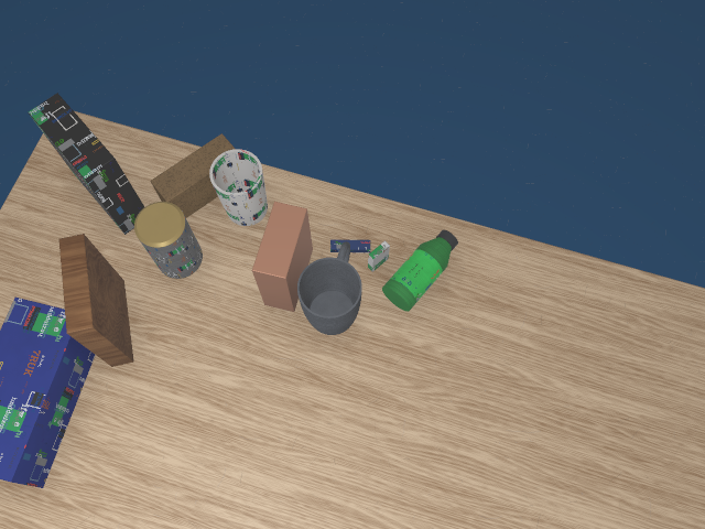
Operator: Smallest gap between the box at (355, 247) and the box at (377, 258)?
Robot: ~1.4 cm
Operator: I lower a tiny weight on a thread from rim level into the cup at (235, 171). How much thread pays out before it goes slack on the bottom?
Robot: ~10.4 cm
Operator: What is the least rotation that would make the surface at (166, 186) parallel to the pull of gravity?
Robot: ~90 degrees
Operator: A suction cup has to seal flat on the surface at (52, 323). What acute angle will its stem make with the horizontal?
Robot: ~90 degrees
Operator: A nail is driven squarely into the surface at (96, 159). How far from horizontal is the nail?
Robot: ~90 degrees
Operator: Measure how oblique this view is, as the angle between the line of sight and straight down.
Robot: ~22 degrees
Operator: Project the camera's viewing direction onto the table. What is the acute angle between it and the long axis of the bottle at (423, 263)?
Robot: ~41 degrees
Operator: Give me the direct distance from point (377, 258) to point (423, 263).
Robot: ~6.5 cm
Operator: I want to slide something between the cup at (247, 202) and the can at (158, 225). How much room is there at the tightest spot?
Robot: ~5.5 cm
